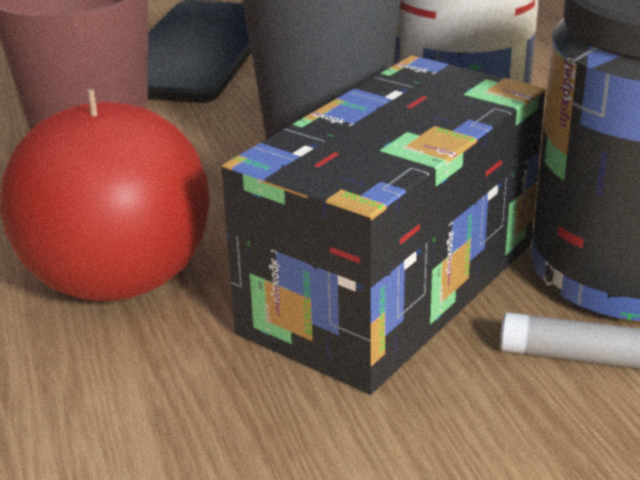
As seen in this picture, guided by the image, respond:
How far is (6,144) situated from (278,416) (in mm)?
270

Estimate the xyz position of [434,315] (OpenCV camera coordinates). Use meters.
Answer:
(0.044, 0.029, 0.403)

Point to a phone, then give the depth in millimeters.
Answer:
(196,51), 651 millimeters

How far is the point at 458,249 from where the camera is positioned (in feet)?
1.322

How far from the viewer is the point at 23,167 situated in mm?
399

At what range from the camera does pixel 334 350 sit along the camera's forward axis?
14.99 inches

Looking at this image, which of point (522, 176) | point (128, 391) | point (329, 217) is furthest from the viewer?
point (522, 176)

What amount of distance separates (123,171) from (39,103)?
118mm

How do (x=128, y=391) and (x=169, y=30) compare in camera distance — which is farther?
(x=169, y=30)

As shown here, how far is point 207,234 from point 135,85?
81 mm

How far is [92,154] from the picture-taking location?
0.393m

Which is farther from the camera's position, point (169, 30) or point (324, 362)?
point (169, 30)

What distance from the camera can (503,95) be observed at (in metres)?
0.419

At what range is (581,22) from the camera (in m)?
0.372

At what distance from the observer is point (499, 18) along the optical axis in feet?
1.658

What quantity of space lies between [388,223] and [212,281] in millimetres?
119

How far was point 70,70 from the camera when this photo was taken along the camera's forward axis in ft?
1.555

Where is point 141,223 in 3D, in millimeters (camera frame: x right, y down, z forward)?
(-67, -6, 395)
